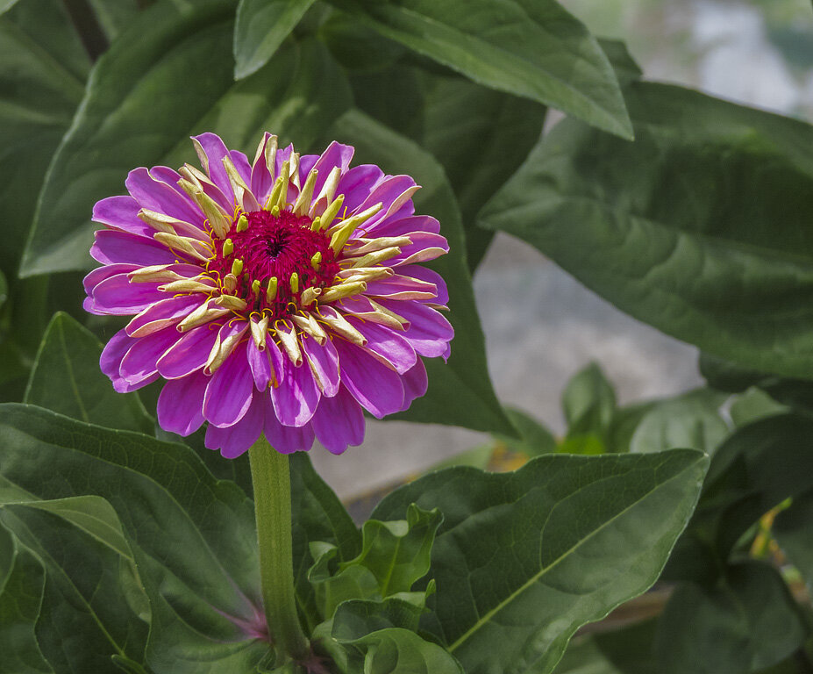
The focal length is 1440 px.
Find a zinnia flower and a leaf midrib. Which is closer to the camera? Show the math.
Zinnia flower: pixel (271, 294), depth ≈ 25.5 cm
Leaf midrib: pixel (555, 562), depth ≈ 30.5 cm
Comparison: 25.5 < 30.5
Answer: zinnia flower
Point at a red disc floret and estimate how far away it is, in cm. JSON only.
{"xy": [275, 260], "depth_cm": 25.7}
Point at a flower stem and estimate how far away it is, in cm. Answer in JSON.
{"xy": [276, 546], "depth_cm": 27.2}
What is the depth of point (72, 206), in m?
0.332
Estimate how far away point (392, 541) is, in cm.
29.9
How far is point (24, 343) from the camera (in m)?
0.416
